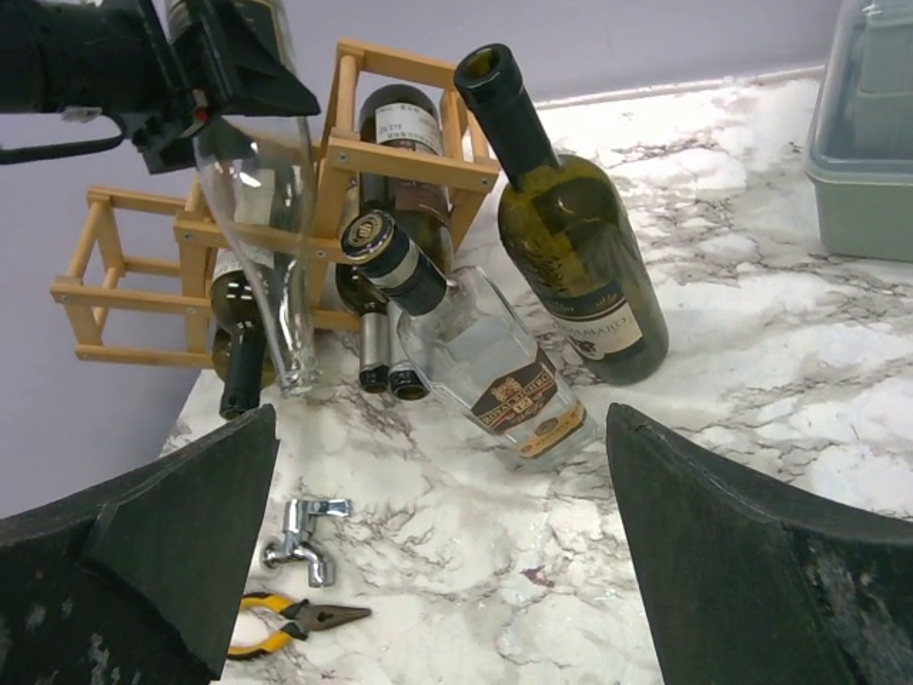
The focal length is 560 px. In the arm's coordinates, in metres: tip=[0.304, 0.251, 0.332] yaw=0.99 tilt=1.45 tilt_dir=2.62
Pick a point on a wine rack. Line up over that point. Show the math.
Wine rack: pixel (340, 156)
Going straight down, the gripper lands at: (657, 591)
Gap right in the image ≈ -0.122 m
Gap up in the image ≈ 0.256 m
Image right, in the arm's axes = (cos(yaw), sin(yaw)) = (cos(0.99), sin(0.99)) = (0.549, 0.836)
Image up, in the arm's axes = (-sin(yaw), cos(yaw)) = (-0.836, 0.549)
Move = gap right · image right + gap up · image up = -0.122 · (0.549, 0.836) + 0.256 · (-0.836, 0.549) = (-0.281, 0.039) m
New position = tip + move = (0.304, 0.251) + (-0.281, 0.039) = (0.023, 0.290) m
Distance to move = √((-0.281)² + 0.039²) = 0.284 m
Lined up before the move (within 0.02 m)? 0.284 ≥ 0.02, so no
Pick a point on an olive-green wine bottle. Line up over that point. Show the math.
Olive-green wine bottle: pixel (397, 117)
Going straight down, the gripper lands at: (657, 591)
Gap right in the image ≈ -0.108 m
Gap up in the image ≈ 0.343 m
Image right, in the arm's axes = (cos(yaw), sin(yaw)) = (cos(0.99), sin(0.99)) = (0.549, 0.836)
Image up, in the arm's axes = (-sin(yaw), cos(yaw)) = (-0.836, 0.549)
Move = gap right · image right + gap up · image up = -0.108 · (0.549, 0.836) + 0.343 · (-0.836, 0.549) = (-0.346, 0.098) m
New position = tip + move = (0.304, 0.251) + (-0.346, 0.098) = (-0.042, 0.349) m
Distance to move = √((-0.346)² + 0.098²) = 0.360 m
Lined up before the move (within 0.02 m)? 0.360 ≥ 0.02, so no
